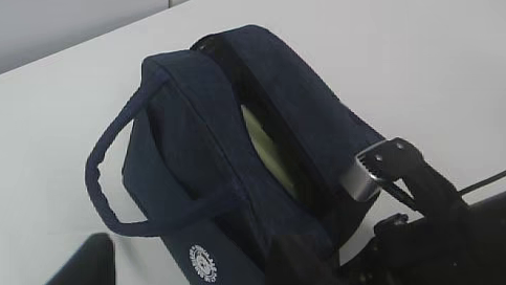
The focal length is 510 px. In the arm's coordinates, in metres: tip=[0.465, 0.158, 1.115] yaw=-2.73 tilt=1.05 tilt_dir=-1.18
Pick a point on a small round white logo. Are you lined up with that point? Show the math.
Small round white logo: at (203, 263)
Where the gripper would land if lowered vertically: below the image
Error right in the image ≈ 0.025 m
Error up in the image ≈ 0.139 m
Image right, in the arm's axes = (cos(yaw), sin(yaw)) = (cos(-2.73), sin(-2.73)) = (-0.916, -0.400)
Image up, in the arm's axes = (-sin(yaw), cos(yaw)) = (0.400, -0.916)
Move = error right × image right + error up × image up = 0.025 × (-0.916, -0.400) + 0.139 × (0.400, -0.916) = (0.033, -0.137) m
Target = tip + move = (0.465, 0.158) + (0.033, -0.137) = (0.498, 0.021) m
Length of the move = √(0.033² + (-0.137)²) = 0.141 m
Lined up (within 0.02 m)? 0.141 ≥ 0.02, so no
